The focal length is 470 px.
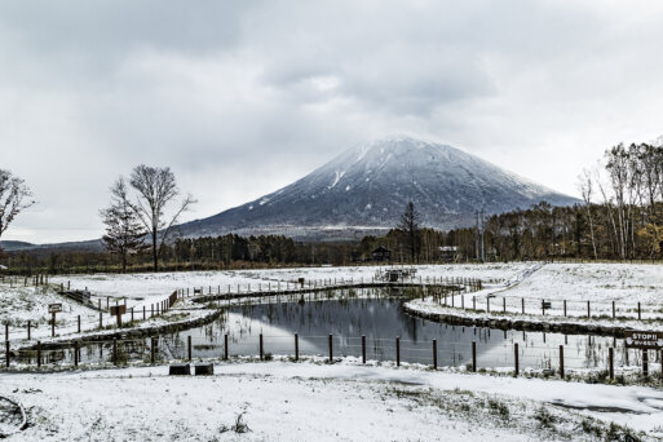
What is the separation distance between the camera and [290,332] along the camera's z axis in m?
30.2

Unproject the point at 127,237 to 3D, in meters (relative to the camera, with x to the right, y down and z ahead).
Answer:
(-32.82, 2.81, 79.10)

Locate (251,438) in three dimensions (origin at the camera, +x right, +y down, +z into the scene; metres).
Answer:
(-1.39, 3.84, 8.25)

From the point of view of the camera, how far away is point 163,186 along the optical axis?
7034 centimetres

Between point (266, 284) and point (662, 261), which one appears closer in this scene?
point (662, 261)

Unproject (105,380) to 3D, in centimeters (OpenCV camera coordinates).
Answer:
(-622, 445, 1338)

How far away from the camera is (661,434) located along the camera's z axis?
915 centimetres

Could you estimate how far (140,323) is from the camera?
30.0 m

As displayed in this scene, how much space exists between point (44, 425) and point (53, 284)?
44.7 meters

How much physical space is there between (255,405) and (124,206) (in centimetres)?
7149

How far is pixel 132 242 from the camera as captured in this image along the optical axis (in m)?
80.7

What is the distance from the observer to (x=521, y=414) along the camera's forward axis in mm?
10425

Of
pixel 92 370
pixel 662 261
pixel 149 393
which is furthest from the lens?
pixel 662 261

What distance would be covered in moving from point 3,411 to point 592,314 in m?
31.5

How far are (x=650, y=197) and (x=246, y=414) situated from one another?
67791 mm

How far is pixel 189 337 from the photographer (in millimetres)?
20036

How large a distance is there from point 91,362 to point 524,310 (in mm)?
26208

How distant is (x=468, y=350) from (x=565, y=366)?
510 centimetres

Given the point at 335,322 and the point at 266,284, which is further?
the point at 266,284

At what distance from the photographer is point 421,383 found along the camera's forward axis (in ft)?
48.8

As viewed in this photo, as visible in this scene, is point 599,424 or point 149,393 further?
point 149,393

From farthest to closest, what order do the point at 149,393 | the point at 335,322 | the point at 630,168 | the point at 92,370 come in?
the point at 630,168 → the point at 335,322 → the point at 92,370 → the point at 149,393

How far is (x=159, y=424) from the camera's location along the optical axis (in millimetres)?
8854
